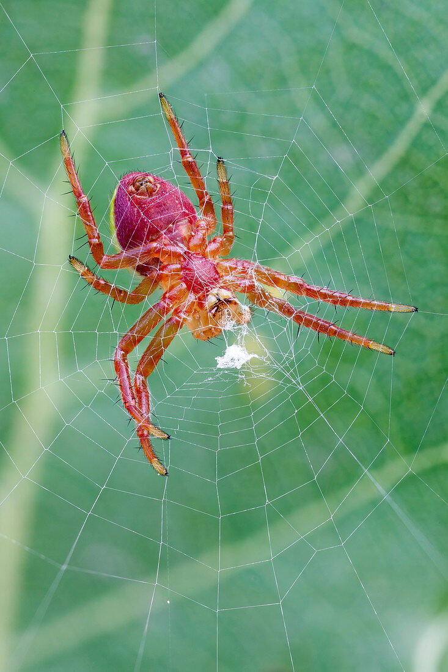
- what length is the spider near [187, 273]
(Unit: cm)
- 1.6 cm
